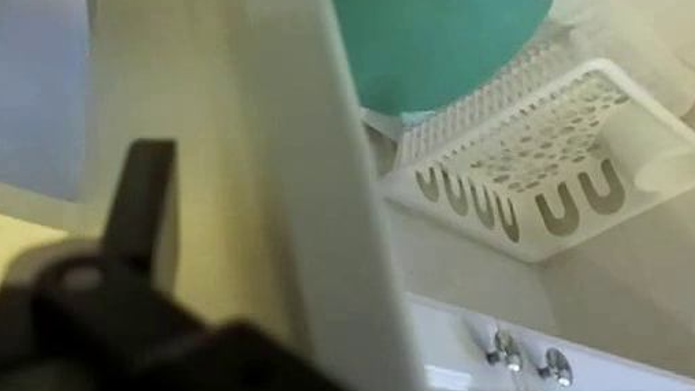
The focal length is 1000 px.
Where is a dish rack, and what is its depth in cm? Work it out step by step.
Location: (561, 148)
Opposite edges: (468, 234), (667, 51)
Apparent size = √((667 − 468)² + (234 − 51)²) = 270 px
Actual size ≈ 39.4 cm
Distance from the camera = focal length × actual size / apparent size = 1000 × 39.4 / 270 = 145.9 cm
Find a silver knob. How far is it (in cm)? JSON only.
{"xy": [554, 371], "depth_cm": 76.8}
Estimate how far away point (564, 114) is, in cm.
147.1
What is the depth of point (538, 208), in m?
1.60
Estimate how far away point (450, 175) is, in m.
1.45
